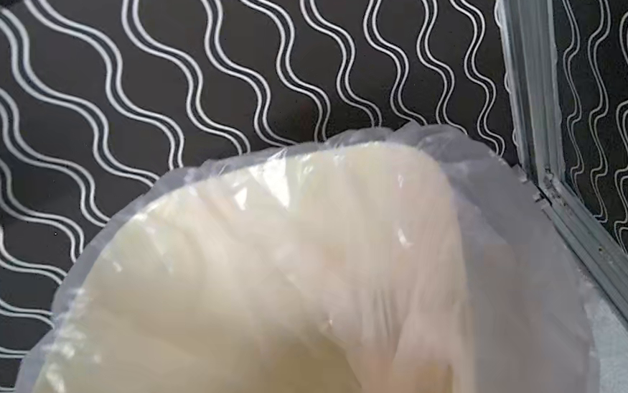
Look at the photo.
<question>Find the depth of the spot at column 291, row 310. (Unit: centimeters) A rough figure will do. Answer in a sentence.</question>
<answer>In this image, the depth of the spot at column 291, row 310 is roughly 35 centimeters.</answer>
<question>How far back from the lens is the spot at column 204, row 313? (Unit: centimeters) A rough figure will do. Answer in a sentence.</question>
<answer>From where the picture was taken, the spot at column 204, row 313 is about 34 centimeters away.</answer>
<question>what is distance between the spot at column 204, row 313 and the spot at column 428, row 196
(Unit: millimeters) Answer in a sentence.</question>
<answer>The segment joining the spot at column 204, row 313 and the spot at column 428, row 196 has a length of 168 millimeters.</answer>
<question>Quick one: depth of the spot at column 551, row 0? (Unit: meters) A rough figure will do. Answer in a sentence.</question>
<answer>In camera coordinates, the spot at column 551, row 0 has a depth of 0.39 meters.</answer>
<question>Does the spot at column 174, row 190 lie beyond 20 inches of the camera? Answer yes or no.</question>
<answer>no</answer>
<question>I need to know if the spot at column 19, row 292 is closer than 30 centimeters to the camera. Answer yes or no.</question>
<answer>no</answer>
